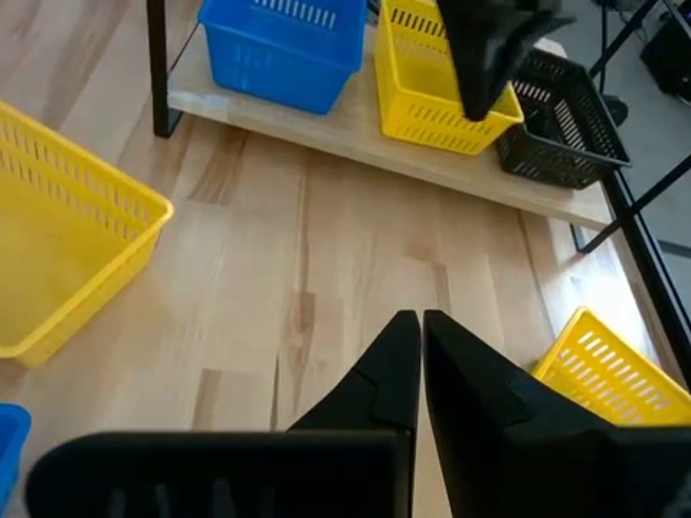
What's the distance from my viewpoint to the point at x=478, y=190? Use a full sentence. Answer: The image puts the point at x=478, y=190 at a depth of 0.392 meters.
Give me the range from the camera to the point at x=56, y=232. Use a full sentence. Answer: The point at x=56, y=232 has a depth from the camera of 0.310 meters.
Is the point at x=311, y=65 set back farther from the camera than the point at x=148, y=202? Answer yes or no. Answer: yes
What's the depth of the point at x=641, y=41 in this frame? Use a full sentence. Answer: The camera sees the point at x=641, y=41 at a depth of 3.067 meters.
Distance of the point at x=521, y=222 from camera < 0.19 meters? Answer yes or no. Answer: no
